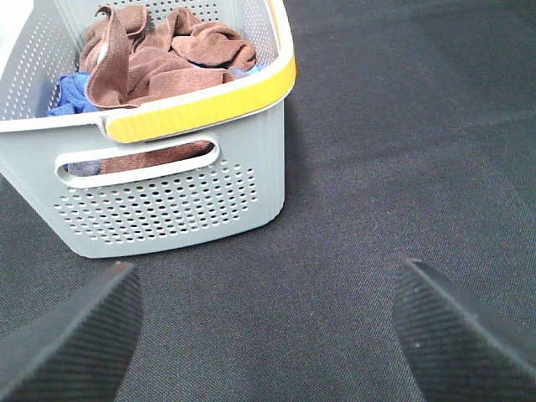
The blue rag at [72, 92] sideways from the fingers: how far, in mm? Roughly is fine. Roughly 219 mm to the left for the blue rag at [72, 92].
What side-to-side motion aligns the claw with the grey basket at [167, 202], in mm? Roughly is fine. It comes to 83 mm to the left.
tcp to the blue rag at [72, 92] along the approach axis, how far
I need it in mm. Roughly is fine. Estimated 390 mm.
What distance is the brown towel at [126, 72] from the robot's fingertips, in mm? Roughly is fine. The fingertips are 356 mm from the brown towel at [126, 72].
